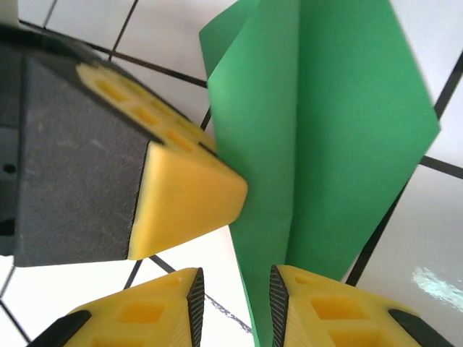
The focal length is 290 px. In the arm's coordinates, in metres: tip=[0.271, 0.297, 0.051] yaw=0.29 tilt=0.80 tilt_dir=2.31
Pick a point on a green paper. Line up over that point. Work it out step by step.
Green paper: at (325, 121)
Where the gripper would land: (261, 275)
Offset right in the picture ≈ 0.029 m
Offset up in the picture ≈ 0.068 m
Picture right, in the arm's axes = (cos(yaw), sin(yaw)) = (cos(0.29), sin(0.29)) = (0.958, 0.286)
Picture up, in the arm's axes = (-sin(yaw), cos(yaw)) = (-0.286, 0.958)
Move = offset right · picture right + offset up · picture up = 0.029 · (0.958, 0.286) + 0.068 · (-0.286, 0.958) = (0.008, 0.073) m
Target = tip + move = (0.271, 0.297) + (0.008, 0.073) = (0.279, 0.370) m
Distance to move = √(0.008² + 0.073²) = 0.073 m
Lined up already (within 0.02 m)? 0.073 ≥ 0.02, so no
